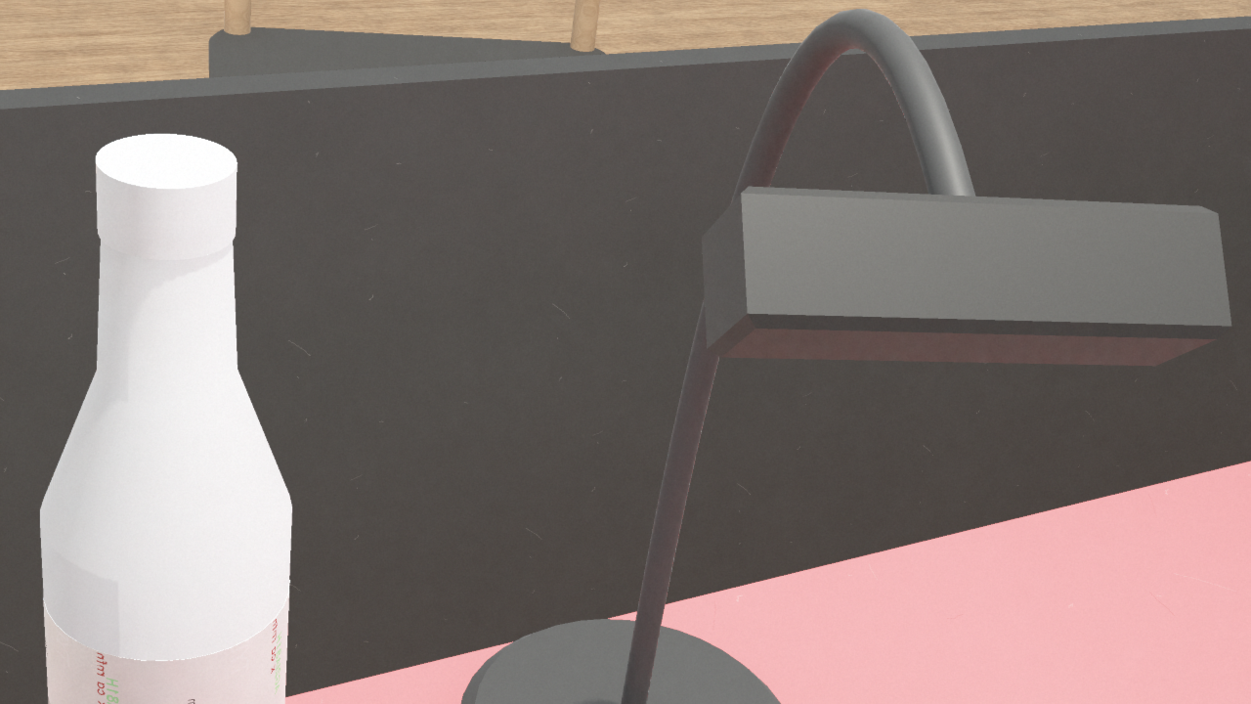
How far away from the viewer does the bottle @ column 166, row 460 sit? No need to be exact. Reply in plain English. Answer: 382 millimetres, roughly.
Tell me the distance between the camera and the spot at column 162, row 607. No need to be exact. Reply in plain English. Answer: It's about 391 millimetres away.
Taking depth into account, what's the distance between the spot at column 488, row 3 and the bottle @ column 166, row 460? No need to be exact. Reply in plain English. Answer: Looks like 3189 millimetres.
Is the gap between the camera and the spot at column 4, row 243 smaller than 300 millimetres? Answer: No.
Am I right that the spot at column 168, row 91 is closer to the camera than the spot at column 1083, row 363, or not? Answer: No.
